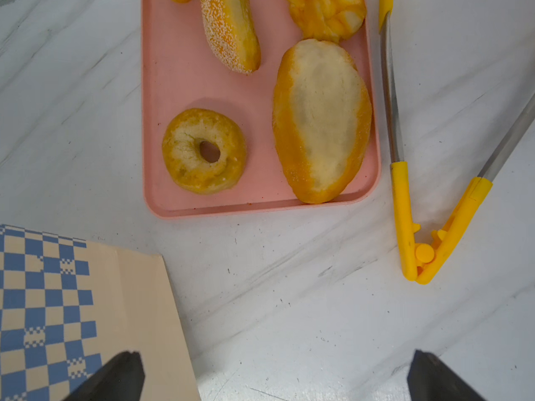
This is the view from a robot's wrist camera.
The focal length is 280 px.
The forward offset of the braided loaf at <326, 3> from the gripper's fingertips along the approach axis is 28.5 cm.
The forward offset of the pink tray at <187, 79> from the gripper's fingertips along the approach axis is 31.1 cm.
In the plane normal to the approach direction, the tool must move to align with the braided loaf at <326, 3> by 5.0 cm to the right and 13.4 cm up.
Laterally, the pink tray at <187, 79> lies away from the gripper tips by 11.2 cm to the left.
